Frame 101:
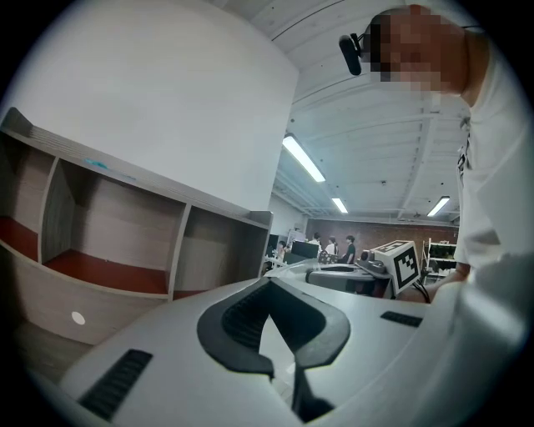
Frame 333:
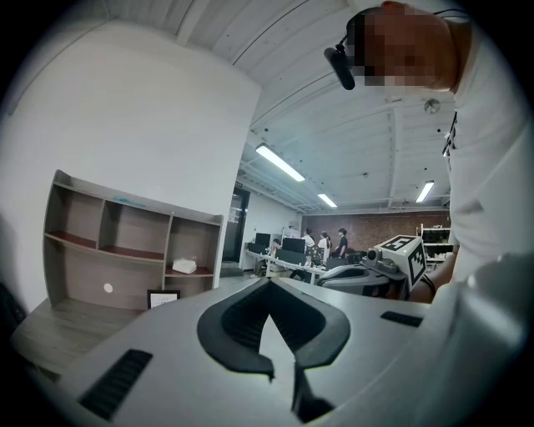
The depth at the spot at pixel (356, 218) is fourteen feet.
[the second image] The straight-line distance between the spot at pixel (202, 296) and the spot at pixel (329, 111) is seven feet.
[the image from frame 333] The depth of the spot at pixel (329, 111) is four feet.
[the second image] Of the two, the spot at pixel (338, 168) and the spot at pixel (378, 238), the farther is the spot at pixel (378, 238).
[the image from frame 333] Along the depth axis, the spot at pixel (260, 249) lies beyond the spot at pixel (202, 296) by eleven feet.
